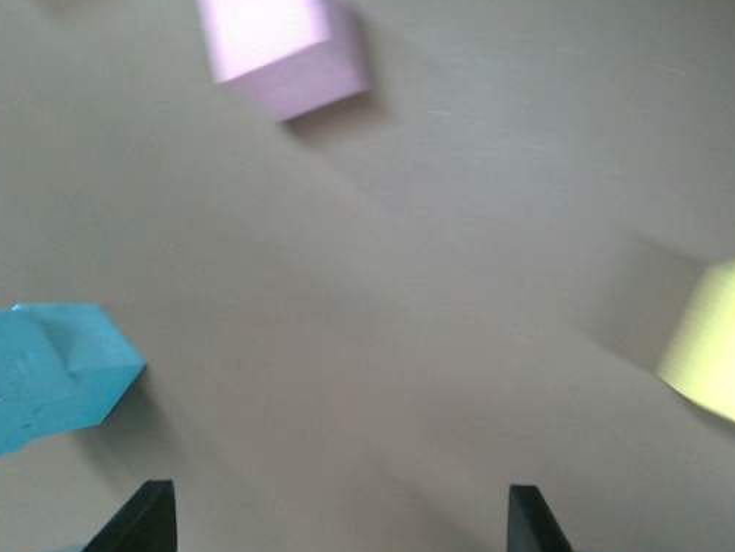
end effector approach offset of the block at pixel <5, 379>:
5.1 in
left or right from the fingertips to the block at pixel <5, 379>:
left
